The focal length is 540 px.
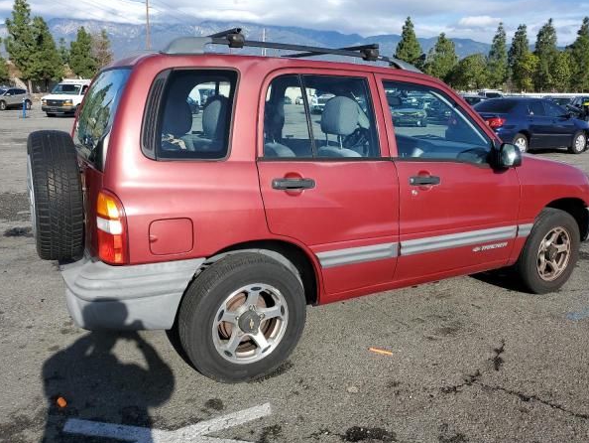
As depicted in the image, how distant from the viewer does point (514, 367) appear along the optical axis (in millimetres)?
3420

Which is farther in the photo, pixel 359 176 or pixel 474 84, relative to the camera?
pixel 474 84

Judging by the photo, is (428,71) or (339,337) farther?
(428,71)

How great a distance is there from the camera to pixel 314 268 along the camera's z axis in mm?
3372

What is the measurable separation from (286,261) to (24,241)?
3966mm

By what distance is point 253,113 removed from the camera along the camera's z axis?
3071 millimetres

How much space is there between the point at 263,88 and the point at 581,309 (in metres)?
3.15

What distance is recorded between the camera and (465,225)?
12.8 feet

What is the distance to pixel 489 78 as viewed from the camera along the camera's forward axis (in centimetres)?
6174

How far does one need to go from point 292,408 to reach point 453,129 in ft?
7.85

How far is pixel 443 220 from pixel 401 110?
82cm

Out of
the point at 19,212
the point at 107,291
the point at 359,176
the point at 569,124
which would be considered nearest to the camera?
the point at 107,291

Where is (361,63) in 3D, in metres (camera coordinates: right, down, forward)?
(0.46, -1.08, 3.66)

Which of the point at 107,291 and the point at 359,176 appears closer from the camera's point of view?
the point at 107,291

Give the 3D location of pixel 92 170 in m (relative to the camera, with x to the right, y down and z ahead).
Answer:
(-1.12, -0.28, 2.98)

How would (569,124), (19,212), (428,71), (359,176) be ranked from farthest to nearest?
(428,71) > (569,124) > (19,212) > (359,176)

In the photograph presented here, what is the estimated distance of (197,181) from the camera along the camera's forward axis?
2.88 meters

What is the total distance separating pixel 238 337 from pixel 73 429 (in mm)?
976

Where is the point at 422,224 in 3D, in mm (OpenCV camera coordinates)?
(885, 24, 3696)

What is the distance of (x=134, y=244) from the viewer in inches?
109

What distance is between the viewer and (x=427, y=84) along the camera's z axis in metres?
3.84

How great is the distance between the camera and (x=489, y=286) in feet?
15.9

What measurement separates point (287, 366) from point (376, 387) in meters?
0.59
